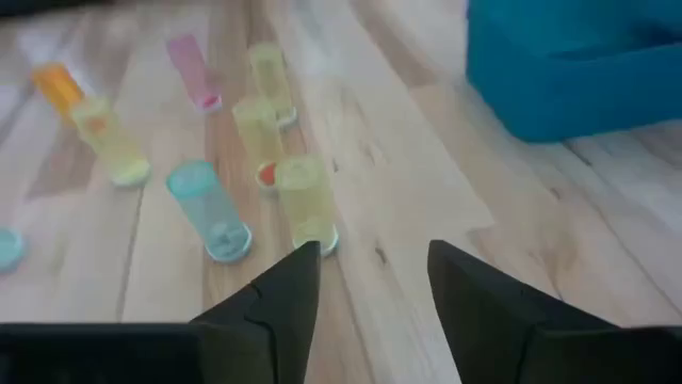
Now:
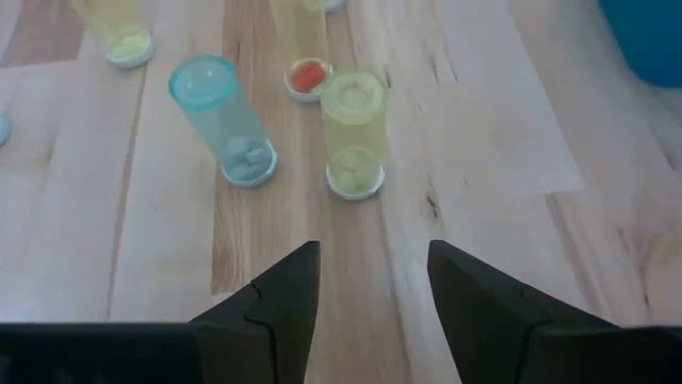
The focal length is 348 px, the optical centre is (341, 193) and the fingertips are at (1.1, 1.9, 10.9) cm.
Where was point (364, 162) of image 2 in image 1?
[321, 228]
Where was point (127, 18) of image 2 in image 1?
[132, 149]
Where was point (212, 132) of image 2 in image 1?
[199, 216]
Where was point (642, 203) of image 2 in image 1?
[540, 227]
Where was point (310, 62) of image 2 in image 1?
[272, 163]
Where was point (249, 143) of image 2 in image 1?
[229, 226]
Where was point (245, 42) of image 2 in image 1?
[222, 155]
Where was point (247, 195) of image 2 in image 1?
[229, 270]
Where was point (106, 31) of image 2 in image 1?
[112, 160]
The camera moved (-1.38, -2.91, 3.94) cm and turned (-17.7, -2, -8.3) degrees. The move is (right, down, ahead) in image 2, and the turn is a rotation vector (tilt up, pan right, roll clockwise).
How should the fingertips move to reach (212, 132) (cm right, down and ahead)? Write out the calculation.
Same point in image 1: (199, 216)
Lens distortion: small
Corrected for the turn = (199, 216) rotated by (17.7, 2, 8.3) degrees = (214, 87)
Shift in y = 87 - 132 = -45 px
Pixels from centre = 87 - 193 = -106 px
Depth = (focal length · move down - pixels from centre · move ahead) / shift = (348 · (-2.91) - (-106) · 3.94) / (-45) = (-1012.68 - (-417.64)) / (-45) = -595.04 / (-45) = 13.2 cm
Right of the camera = (x - centre x) · depth / focal length = (212 - 341) · 13.2 / 348 = -4.9 cm
Down from the camera = (y - centre y) · depth / focal length = (132 - 193) · 13.2 / 348 = -2.3 cm
Offset = (right, down, depth) - fingertips = (-4.9, -2.3, 13.2) - (1.1, 1.9, 10.9) = (-6.0, -4.2, 2.3) cm
Would closing now pinch that exact spot? no
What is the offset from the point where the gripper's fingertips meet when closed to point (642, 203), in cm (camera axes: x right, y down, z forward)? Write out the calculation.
Same point in image 1: (540, 227)
Lens distortion: small
Corrected for the turn = (540, 227) rotated by (17.7, 2, 8.3) degrees = (558, 149)
Shift in x = 558 - 642 = -84 px
Pixels from centre = 558 - 341 = 217 px
Depth = (focal length · move right - pixels from centre · move ahead) / shift = (348 · (-1.38) - 217 · 3.94) / (-84) = (-480.24 - 854.98) / (-84) = -1335.22 / (-84) = 15.9 cm
Right of the camera ≈ 13.9 cm
Down from the camera ≈ 0.4 cm
Offset = (right, down, depth) - fingertips = (13.9, 0.4, 15.9) - (1.1, 1.9, 10.9) = (12.8, -1.5, 5.0) cm
Would closing now pinch that exact spot? no
